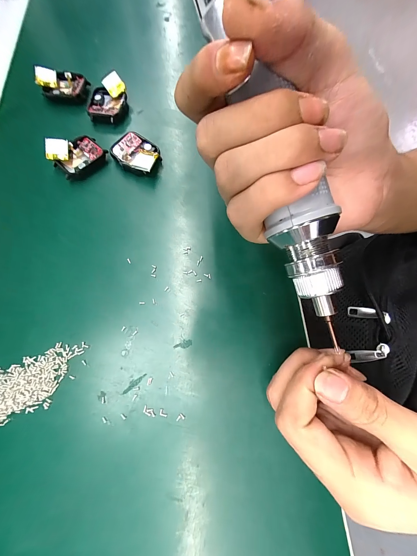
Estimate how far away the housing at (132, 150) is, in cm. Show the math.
Endpoints: (118, 140), (152, 171)
True size ≈ 4.7 cm
Size in pixels = sqrt((152 - 118)^2 + (171 - 140)^2) = 46 px
Focal length ≈ 230 px
Distance from the camera = focal length * true size / size in pixels = 230 * 4.7 / 46 = 23.5 cm
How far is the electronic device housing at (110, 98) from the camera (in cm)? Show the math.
Endpoints: (113, 70), (113, 125)
True size ≈ 5.9 cm
Size in pixels = 125 - 70 = 55 px
Distance from the camera = focal length * true size / size in pixels = 230 * 5.9 / 55 = 24.7 cm
